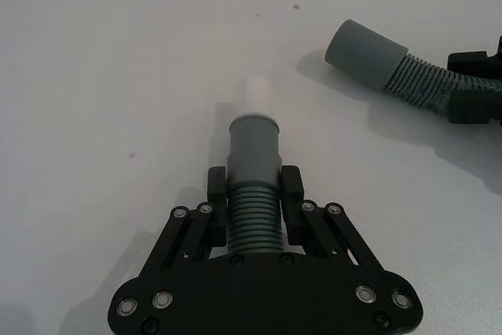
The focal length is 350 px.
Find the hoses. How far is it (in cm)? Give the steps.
Position in the image: (253, 223)
Edge pixels: (227, 183), (279, 182)
Size in the image = sqrt((279 - 227)**2 + (183 - 182)**2) = 52 px
Actual size ~ 2.2 cm
Depth = focal length * actual size / size in the image = 350 * 2.2 / 52 = 14.8 cm
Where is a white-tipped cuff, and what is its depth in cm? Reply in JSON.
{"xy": [255, 94], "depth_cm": 17.4}
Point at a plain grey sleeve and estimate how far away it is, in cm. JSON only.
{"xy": [366, 53], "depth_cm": 20.3}
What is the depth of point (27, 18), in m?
0.236
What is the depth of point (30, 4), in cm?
24.5
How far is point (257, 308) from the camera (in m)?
0.087
